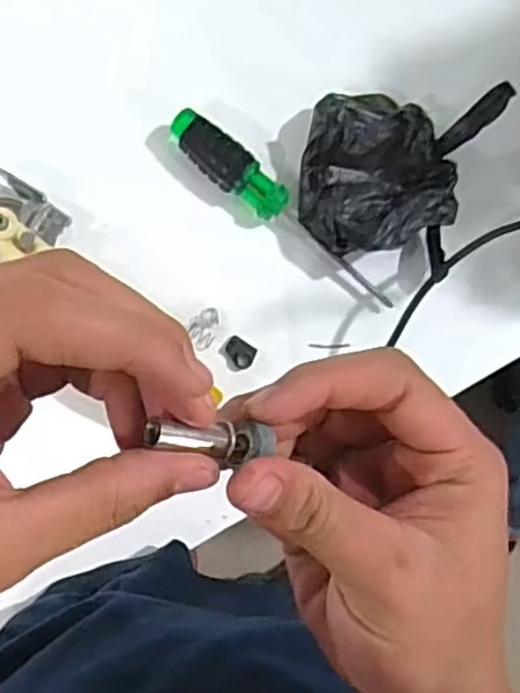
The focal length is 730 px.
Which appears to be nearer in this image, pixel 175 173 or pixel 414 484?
pixel 414 484

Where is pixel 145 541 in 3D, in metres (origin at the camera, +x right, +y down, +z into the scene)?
(-0.088, 0.150, 0.546)

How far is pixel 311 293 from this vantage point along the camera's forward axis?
0.605 m

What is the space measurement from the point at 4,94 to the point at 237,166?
0.646 feet

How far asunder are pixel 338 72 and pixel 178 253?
208 millimetres

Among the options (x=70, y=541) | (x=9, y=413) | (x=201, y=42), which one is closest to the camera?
(x=70, y=541)

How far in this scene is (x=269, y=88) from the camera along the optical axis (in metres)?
0.641

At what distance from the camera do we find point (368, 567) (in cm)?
22.0

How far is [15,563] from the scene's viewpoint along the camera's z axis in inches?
7.44

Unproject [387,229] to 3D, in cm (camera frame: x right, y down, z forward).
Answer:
(9.4, -8.6, 56.9)

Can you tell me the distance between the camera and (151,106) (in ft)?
2.036

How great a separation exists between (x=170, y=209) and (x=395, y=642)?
0.445 metres

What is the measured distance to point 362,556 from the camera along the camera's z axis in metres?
0.220

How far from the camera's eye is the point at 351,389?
0.235m

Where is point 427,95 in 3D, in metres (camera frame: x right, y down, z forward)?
(0.138, -0.206, 0.650)

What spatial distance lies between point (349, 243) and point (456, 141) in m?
0.124

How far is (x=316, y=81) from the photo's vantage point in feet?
2.116

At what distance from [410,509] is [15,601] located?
1.278 feet

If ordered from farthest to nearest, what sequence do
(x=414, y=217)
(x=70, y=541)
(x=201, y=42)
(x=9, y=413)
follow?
(x=201, y=42) → (x=414, y=217) → (x=9, y=413) → (x=70, y=541)

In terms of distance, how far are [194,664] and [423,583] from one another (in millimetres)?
168

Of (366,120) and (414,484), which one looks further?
(366,120)

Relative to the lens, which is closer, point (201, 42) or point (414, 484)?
point (414, 484)

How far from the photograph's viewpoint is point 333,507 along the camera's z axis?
0.224 m
